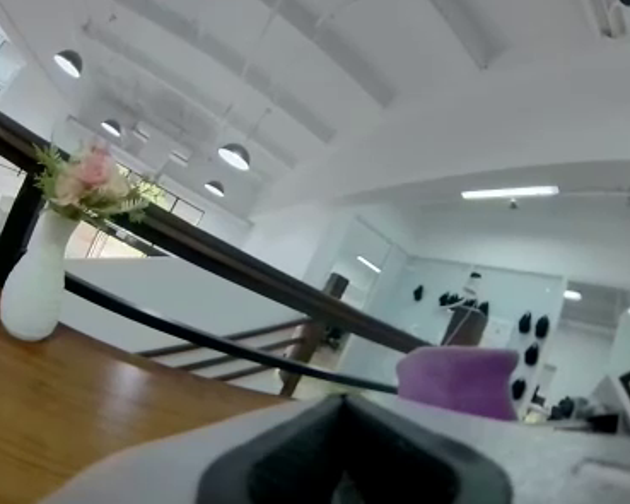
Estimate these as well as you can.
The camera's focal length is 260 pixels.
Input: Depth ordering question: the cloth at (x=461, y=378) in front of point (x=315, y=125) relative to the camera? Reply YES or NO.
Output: YES
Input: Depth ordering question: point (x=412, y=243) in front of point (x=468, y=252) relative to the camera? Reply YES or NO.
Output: NO
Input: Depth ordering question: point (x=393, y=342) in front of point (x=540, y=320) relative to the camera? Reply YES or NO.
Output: YES
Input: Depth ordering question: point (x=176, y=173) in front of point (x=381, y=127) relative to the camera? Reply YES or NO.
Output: NO
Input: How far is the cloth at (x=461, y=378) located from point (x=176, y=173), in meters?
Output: 7.21
